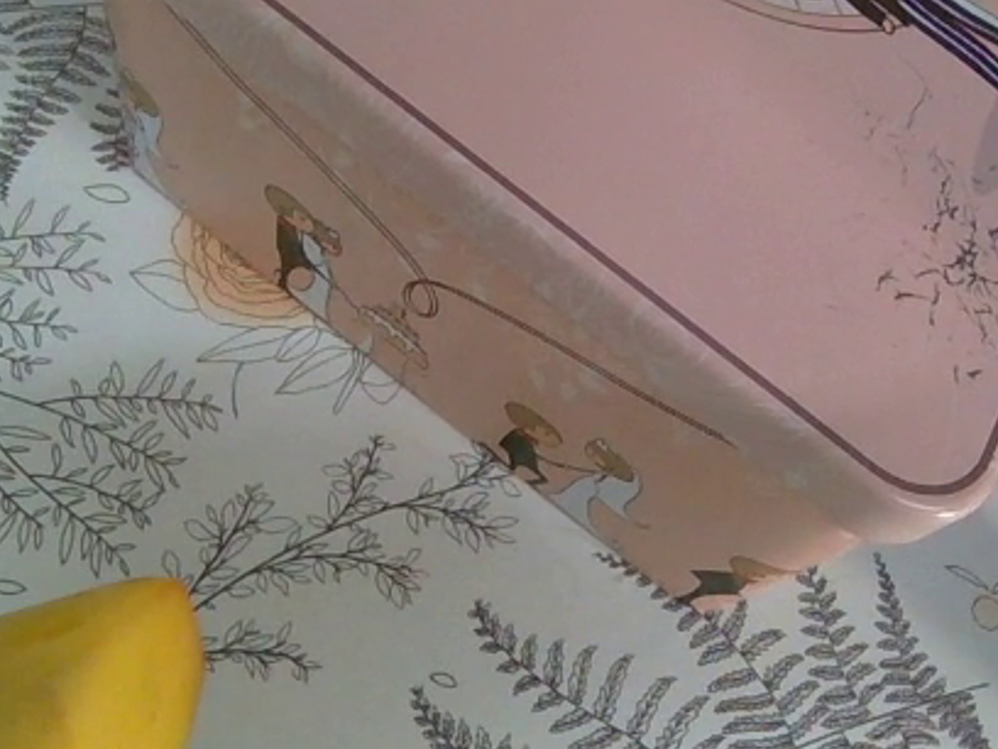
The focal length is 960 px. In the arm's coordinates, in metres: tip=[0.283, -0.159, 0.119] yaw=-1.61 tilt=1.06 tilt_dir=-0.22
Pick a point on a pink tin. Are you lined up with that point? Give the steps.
Pink tin: at (661, 55)
Where the gripper would land if lowered straight down: (441, 746)
Offset right in the image ≈ 0.015 m
Offset up in the image ≈ 0.096 m
Image right, in the arm's axes = (cos(yaw), sin(yaw)) = (cos(-1.61), sin(-1.61)) = (-0.039, -0.999)
Image up, in the arm's axes = (-sin(yaw), cos(yaw)) = (0.999, -0.039)
Move = offset right × image right + offset up × image up = 0.015 × (-0.039, -0.999) + 0.096 × (0.999, -0.039) = (0.095, -0.019) m
Target = tip + move = (0.283, -0.159) + (0.095, -0.019) = (0.378, -0.178) m
Length of the move = √(0.095² + (-0.019)²) = 0.097 m
Lined up (within 0.02 m)? 0.097 ≥ 0.02, so no
